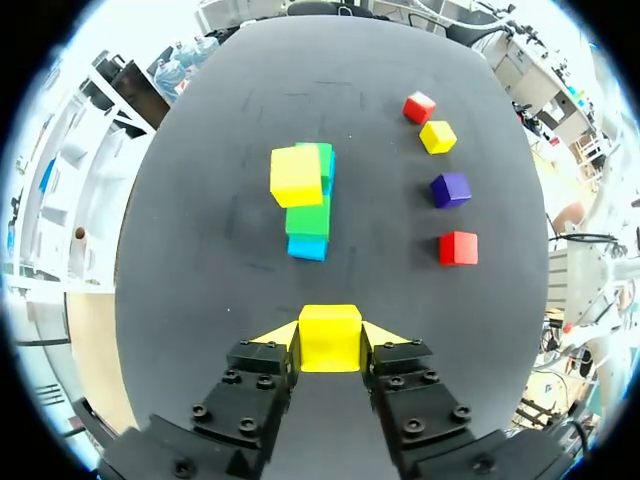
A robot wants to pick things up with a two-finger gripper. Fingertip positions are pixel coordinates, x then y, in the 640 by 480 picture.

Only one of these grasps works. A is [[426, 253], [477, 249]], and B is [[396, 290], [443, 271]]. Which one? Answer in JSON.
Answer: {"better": "A", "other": "finger_hits_object"}

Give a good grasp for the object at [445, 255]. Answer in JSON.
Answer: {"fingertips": [[449, 217], [465, 283]]}

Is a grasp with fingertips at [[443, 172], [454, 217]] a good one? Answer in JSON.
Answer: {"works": true}

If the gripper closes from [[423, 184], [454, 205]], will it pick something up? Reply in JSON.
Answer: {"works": false, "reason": "finger_hits_object"}

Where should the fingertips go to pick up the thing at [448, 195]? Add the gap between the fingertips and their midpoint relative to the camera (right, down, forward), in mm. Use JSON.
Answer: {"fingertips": [[413, 173], [475, 212]], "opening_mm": 88, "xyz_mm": [130, -57, 203]}

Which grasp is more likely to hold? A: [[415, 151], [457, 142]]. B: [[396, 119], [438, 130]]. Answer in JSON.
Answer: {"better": "A", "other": "finger_hits_object"}

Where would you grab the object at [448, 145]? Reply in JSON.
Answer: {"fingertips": [[413, 133], [454, 146]]}

